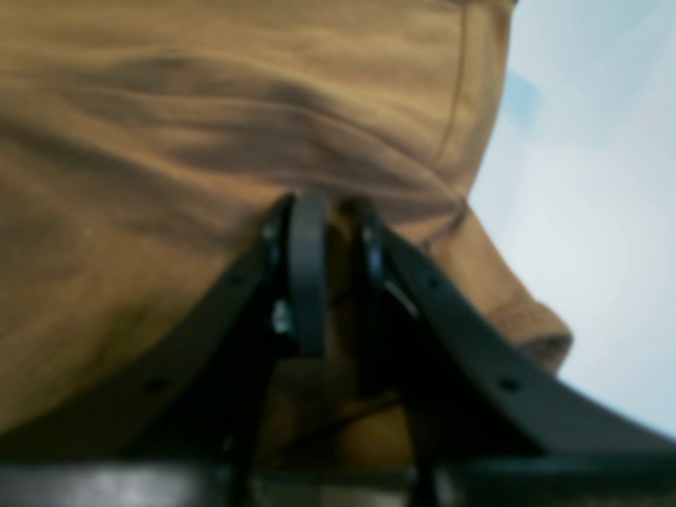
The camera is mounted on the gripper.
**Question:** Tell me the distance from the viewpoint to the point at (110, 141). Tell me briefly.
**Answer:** Close to 10.9 centimetres.

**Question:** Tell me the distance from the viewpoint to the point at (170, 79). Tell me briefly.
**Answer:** Close to 11.6 centimetres.

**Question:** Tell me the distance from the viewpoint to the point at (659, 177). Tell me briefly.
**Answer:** Close to 16.3 centimetres.

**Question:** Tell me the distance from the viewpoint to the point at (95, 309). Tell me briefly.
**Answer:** Close to 9.9 centimetres.

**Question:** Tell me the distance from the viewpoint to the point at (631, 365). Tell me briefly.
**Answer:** Close to 13.3 centimetres.

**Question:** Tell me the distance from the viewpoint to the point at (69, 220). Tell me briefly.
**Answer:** Close to 10.4 centimetres.

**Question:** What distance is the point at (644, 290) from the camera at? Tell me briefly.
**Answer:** 14.4 centimetres.

